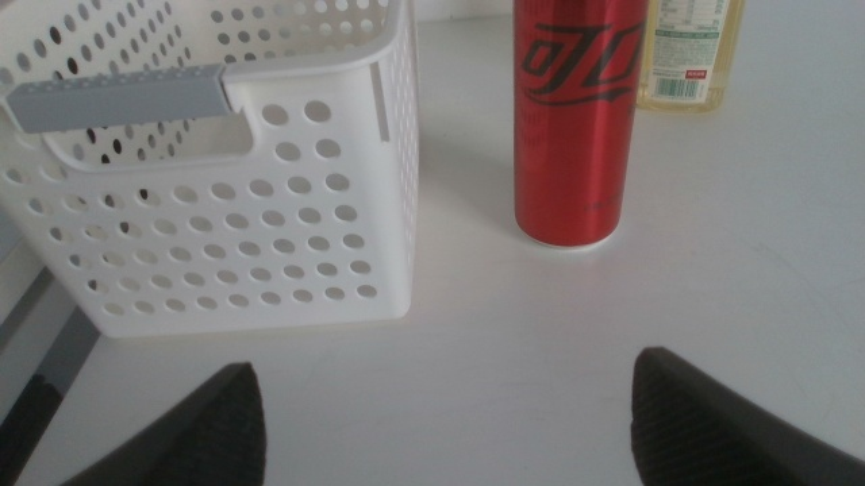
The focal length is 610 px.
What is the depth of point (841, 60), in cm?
45.3
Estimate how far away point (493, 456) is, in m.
0.240
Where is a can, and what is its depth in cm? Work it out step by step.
Position in the image: (575, 115)
Endpoints: (514, 123), (631, 123)
Size in the image = 631 - 514 = 117 px
True size ~ 5.3 cm
Depth = focal length * true size / size in the image = 610 * 5.3 / 117 = 27.6 cm
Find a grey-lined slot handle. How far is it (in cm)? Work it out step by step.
Position in the image: (122, 101)
Endpoints: (115, 74), (120, 124)
Size in the image = sqrt((120 - 115)**2 + (124 - 74)**2) = 50 px
True size ~ 1.7 cm
Depth = focal length * true size / size in the image = 610 * 1.7 / 50 = 20.7 cm
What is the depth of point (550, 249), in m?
0.332
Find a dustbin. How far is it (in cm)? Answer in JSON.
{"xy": [243, 203], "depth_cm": 24.6}
